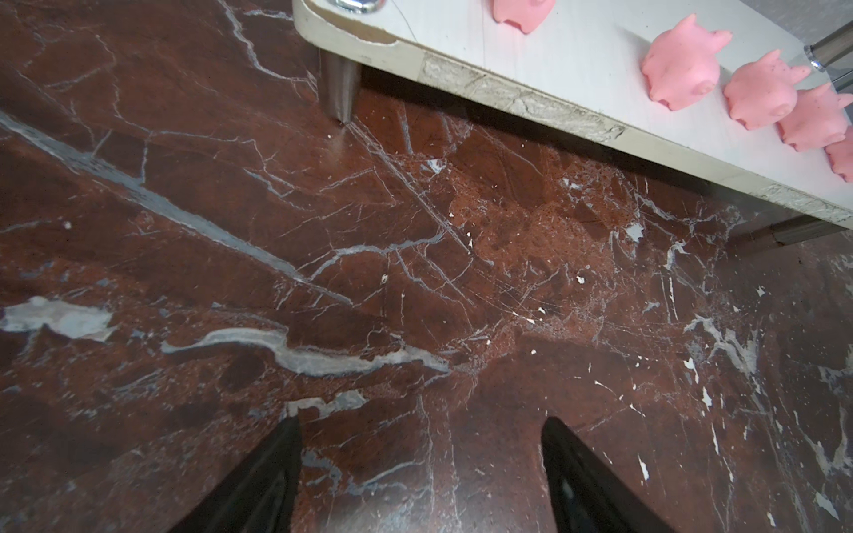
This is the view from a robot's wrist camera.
The piglet near [679, 67] — how wide is it in reality? -> About 3.9 cm
